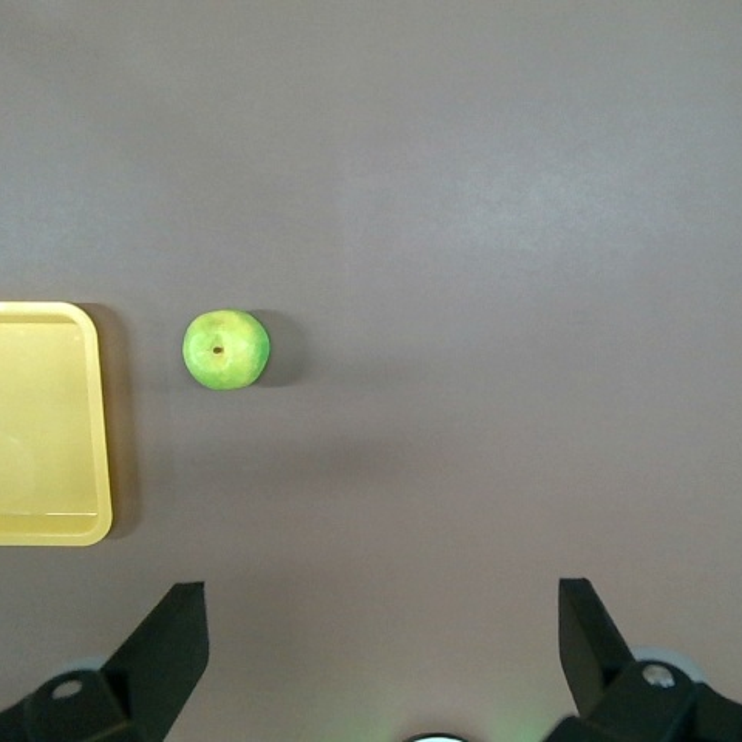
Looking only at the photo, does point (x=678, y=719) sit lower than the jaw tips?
Yes
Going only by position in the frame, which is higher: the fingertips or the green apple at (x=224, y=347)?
The green apple at (x=224, y=347)
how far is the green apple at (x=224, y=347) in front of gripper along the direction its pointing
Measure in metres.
About 0.413 metres
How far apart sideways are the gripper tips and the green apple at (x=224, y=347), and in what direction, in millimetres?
173 millimetres left
